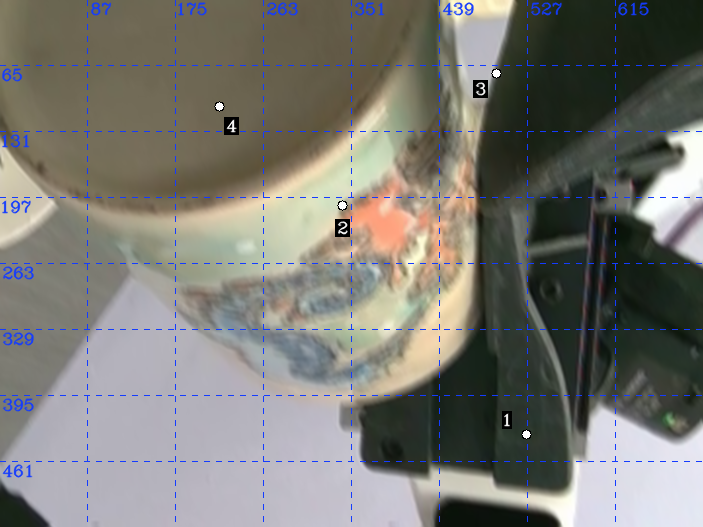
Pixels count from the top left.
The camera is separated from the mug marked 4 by 11cm.
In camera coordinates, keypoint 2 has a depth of 13cm.
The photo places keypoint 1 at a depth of 25cm.
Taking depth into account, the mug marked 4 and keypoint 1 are 17cm apart.
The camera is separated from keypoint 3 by 15cm.
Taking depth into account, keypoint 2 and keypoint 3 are 4cm apart.
